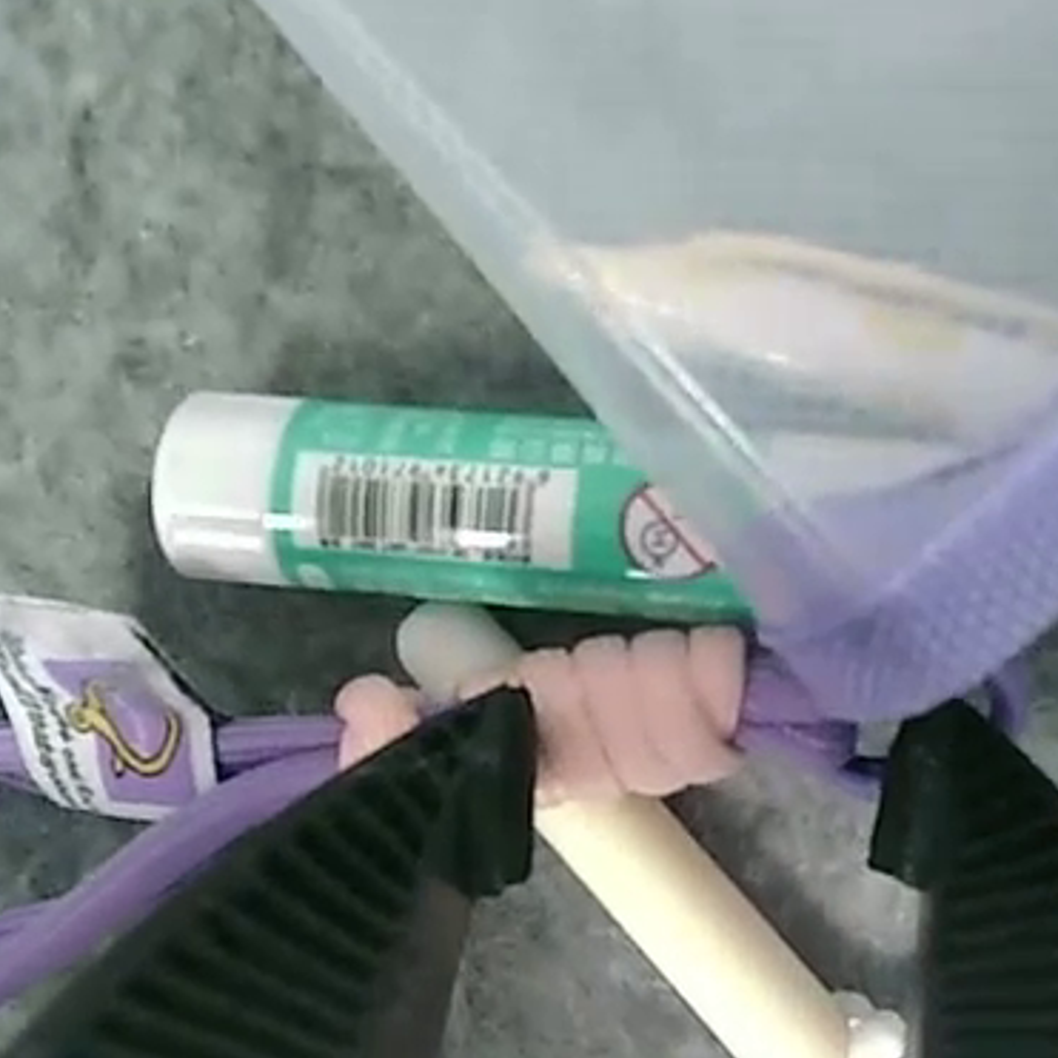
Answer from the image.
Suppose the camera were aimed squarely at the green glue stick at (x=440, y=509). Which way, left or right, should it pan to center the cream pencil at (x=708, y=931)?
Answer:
right
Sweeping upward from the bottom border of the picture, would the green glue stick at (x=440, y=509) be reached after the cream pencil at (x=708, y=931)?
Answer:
yes
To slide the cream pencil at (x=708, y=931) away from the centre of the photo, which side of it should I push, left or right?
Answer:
left
